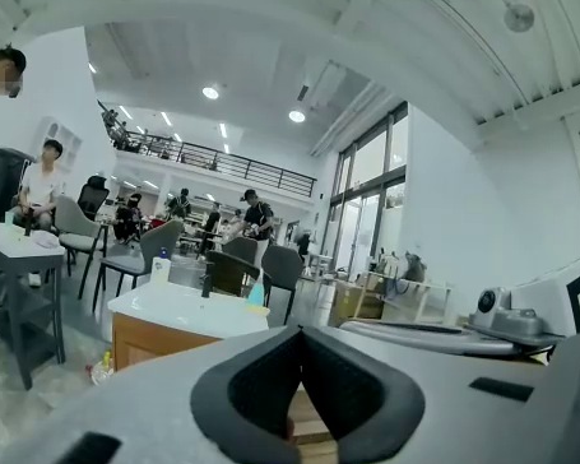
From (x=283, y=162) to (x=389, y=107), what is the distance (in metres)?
3.665

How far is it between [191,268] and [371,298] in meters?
3.300

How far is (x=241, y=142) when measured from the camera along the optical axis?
6.115 meters

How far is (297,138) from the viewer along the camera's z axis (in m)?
6.257

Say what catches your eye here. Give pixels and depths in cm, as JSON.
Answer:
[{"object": "cabinet", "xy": [152, 339], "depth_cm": 55.6}]

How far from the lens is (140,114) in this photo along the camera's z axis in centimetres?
509.9

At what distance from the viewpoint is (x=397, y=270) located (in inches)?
69.53

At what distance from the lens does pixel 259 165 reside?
6119 millimetres

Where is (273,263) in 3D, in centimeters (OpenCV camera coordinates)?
(-16.6, 31.2, 190.1)

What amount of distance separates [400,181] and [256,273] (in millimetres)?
3420

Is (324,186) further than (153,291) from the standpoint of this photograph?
Yes

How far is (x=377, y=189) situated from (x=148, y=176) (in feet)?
22.027

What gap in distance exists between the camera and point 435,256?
6.725 feet

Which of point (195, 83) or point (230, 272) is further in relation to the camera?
point (195, 83)

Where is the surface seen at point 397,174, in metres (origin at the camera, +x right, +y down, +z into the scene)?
(2.089, -1.140, 3.374)

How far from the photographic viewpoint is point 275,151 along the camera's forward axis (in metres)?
6.296

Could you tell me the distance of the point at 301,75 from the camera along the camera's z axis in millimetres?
4256
